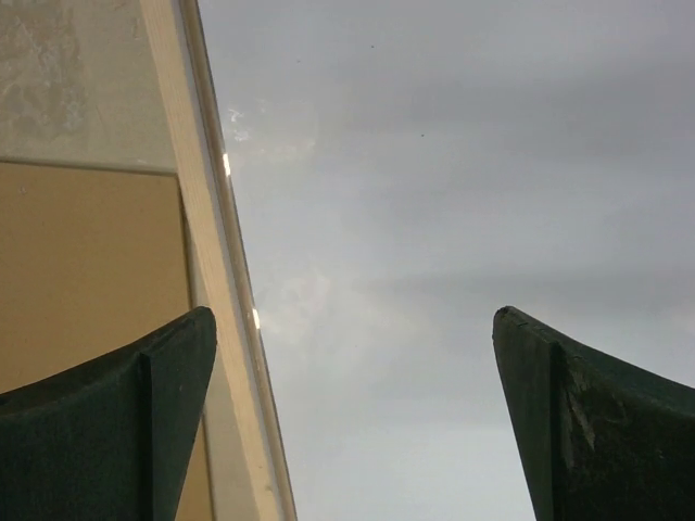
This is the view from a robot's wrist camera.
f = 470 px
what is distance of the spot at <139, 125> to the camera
The camera sees the spot at <139, 125> at a depth of 24.6 centimetres.
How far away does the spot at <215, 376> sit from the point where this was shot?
The estimated depth of the spot at <215, 376> from the camera is 29.4 centimetres.
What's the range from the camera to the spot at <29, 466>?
The depth of the spot at <29, 466> is 6.5 centimetres.
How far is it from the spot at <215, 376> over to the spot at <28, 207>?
The spot at <215, 376> and the spot at <28, 207> are 14.6 centimetres apart.
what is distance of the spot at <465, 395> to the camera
From where the picture was taken, the spot at <465, 395> is about 26.6 centimetres away.
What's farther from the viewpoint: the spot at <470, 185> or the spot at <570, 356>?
Of the spot at <470, 185> and the spot at <570, 356>, the one sitting further away is the spot at <470, 185>.
